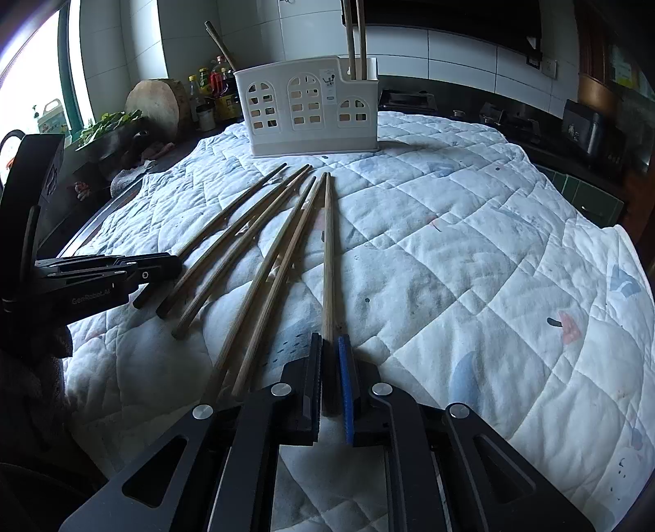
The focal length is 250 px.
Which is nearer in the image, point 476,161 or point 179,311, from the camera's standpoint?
point 179,311

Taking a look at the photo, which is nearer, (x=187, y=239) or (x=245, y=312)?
(x=245, y=312)

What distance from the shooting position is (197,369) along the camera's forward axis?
0.399ft

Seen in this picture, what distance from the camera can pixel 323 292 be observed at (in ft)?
0.494

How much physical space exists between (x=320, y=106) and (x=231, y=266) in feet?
0.799

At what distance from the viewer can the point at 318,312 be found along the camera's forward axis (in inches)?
5.60

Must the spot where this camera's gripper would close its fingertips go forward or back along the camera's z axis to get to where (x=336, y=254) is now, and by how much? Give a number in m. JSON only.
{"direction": "forward", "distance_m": 0.047}

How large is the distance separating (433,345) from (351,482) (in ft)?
0.260

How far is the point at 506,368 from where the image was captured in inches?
4.09

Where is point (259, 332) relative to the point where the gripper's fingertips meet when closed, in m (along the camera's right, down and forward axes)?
(-0.037, -0.007, 0.002)

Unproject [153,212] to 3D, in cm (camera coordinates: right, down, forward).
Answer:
(-23.0, -8.8, 27.0)

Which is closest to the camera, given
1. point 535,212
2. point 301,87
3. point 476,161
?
point 535,212

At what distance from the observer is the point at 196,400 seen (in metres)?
0.109

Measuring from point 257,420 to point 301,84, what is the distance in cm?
34.3

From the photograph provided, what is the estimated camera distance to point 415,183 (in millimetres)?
244

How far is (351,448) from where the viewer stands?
0.294 ft

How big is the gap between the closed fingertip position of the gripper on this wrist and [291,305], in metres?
0.034

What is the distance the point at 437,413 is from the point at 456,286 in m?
0.102

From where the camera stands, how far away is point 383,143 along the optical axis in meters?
0.343

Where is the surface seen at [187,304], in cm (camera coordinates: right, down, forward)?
(-9.6, 1.8, 15.5)

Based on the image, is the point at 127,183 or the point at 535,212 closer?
the point at 535,212

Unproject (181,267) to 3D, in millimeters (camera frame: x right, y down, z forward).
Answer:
(-117, -9, 179)

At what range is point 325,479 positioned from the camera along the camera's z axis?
0.267 feet

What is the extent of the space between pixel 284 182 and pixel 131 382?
0.756 ft

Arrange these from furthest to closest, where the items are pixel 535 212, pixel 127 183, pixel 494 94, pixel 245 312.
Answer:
1. pixel 494 94
2. pixel 127 183
3. pixel 535 212
4. pixel 245 312

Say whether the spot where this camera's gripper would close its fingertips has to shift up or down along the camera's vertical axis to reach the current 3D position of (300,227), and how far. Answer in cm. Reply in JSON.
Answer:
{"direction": "up", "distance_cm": 7.6}

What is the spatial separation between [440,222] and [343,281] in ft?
0.349
